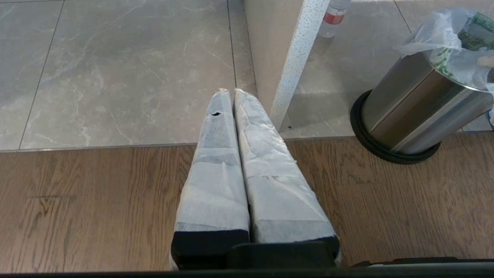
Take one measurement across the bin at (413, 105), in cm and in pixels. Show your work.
True span ≈ 18.9 cm
Edge pixels: (385, 75), (443, 137)
Apparent span = √((443 − 385)² + (137 − 75)²) = 85 px
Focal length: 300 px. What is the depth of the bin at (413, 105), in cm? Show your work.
Distance = focal length × true span ÷ apparent span = 300 × 18.9 ÷ 85 = 66.7 cm
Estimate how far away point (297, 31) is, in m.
0.513
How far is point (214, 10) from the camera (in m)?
1.147
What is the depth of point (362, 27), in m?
1.059
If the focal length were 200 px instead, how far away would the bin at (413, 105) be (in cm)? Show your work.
Distance = focal length × true span ÷ apparent span = 200 × 18.9 ÷ 85 = 44.5 cm
